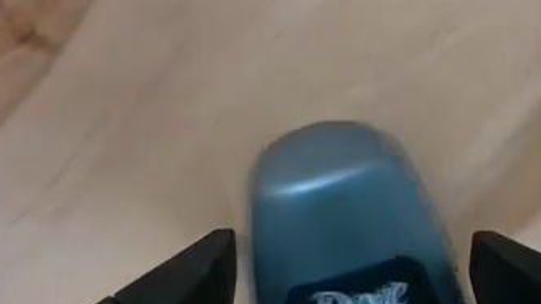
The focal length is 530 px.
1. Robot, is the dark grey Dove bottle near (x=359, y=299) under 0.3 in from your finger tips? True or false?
False
